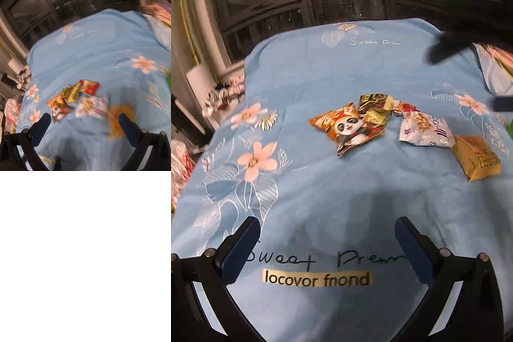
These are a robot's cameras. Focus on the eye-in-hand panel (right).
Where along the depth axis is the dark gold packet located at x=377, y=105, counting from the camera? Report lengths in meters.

Close to 0.211 meters.

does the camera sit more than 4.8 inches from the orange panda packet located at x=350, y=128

Yes.

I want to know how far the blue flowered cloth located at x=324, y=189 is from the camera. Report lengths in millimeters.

176 millimeters or so.

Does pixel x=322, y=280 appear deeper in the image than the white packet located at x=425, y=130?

No.

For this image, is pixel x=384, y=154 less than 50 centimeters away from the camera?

Yes.

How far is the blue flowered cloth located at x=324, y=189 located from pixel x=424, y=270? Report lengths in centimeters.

Best guess: 13.3 centimeters.

